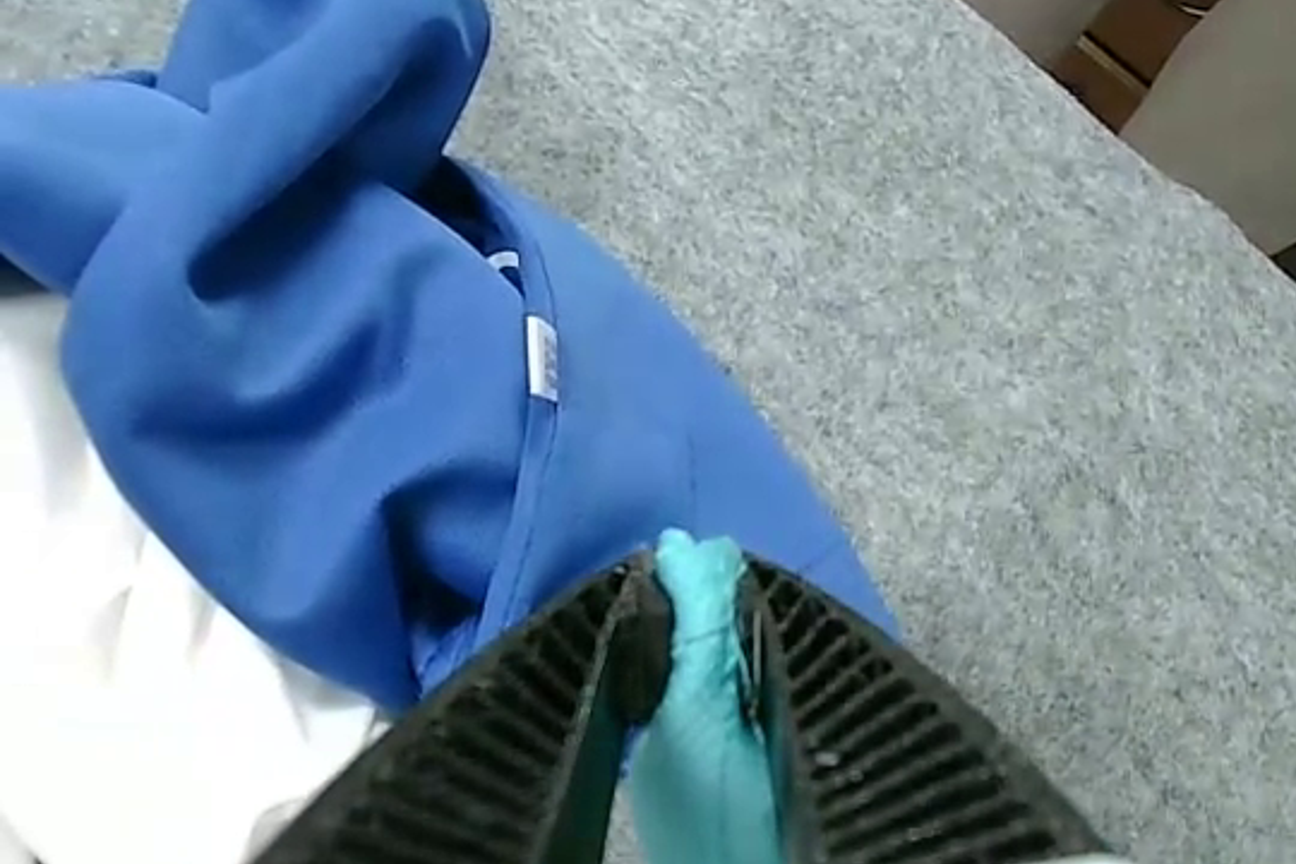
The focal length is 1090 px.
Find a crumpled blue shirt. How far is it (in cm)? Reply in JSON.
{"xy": [291, 320], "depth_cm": 18.4}
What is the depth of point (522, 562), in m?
0.186
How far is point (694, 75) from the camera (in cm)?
29.1
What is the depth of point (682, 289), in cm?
27.0
